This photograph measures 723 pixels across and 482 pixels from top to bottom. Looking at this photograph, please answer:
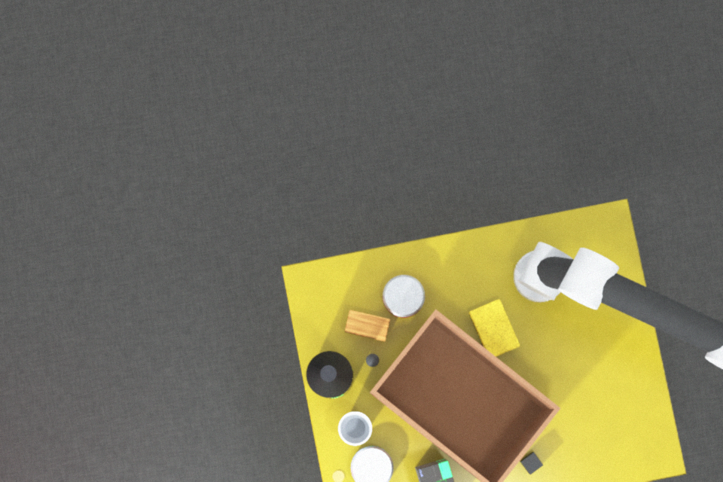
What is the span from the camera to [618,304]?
304.4 cm

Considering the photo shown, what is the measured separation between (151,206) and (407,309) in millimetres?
1044

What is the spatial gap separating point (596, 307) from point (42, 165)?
5.609 ft

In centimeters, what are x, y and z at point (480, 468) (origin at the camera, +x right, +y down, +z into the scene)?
(24.0, 45.7, 336.6)

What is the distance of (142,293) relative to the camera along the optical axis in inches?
163.74

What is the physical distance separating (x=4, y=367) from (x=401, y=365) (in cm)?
122.4

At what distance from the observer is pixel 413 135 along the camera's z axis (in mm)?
4195

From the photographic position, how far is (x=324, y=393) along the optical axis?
314.2 centimetres

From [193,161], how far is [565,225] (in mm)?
1150

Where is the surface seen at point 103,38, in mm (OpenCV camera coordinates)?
(-650, -509, 4224)

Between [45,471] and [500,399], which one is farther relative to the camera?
[45,471]

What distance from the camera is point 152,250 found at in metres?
4.17

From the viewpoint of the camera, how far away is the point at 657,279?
13.635 feet

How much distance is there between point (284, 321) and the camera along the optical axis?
4150mm

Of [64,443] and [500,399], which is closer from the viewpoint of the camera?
[500,399]

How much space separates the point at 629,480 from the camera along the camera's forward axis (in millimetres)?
3365

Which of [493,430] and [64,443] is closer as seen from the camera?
[493,430]

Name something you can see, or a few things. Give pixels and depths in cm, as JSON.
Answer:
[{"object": "can", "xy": [372, 465], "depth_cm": 333.6}]
